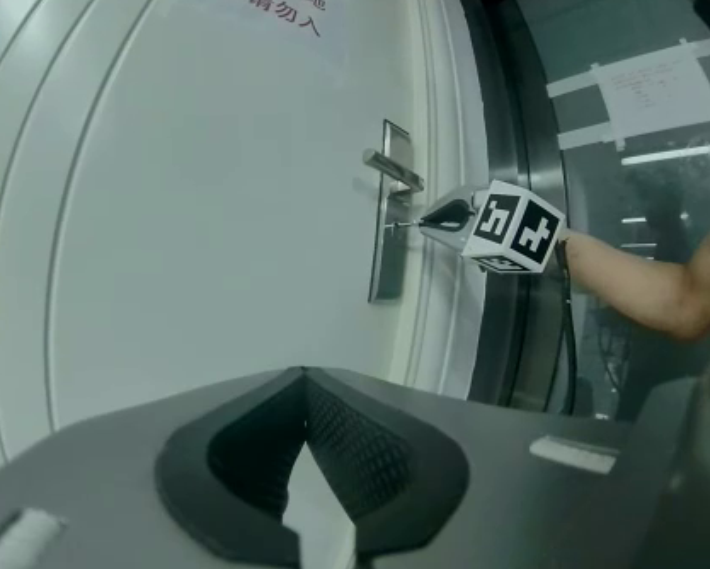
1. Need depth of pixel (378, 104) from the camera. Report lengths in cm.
About 40.9 centimetres.
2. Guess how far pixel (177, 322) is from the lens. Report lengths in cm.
About 25.4 centimetres.
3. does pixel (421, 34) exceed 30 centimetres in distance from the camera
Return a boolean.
True
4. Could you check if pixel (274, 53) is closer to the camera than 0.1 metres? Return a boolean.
False
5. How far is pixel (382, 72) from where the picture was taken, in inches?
About 16.1 inches.
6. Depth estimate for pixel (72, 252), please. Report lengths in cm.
About 16.9 centimetres.
